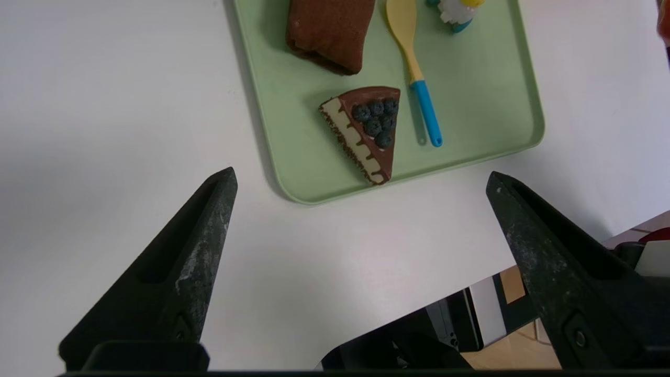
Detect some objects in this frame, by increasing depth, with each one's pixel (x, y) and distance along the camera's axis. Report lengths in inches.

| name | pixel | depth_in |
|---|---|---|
| brown folded cloth | [330, 34] | 11.7 |
| cake slice | [363, 120] | 11.9 |
| blue yellow spoon | [401, 14] | 14.9 |
| green tray | [480, 79] | 16.9 |

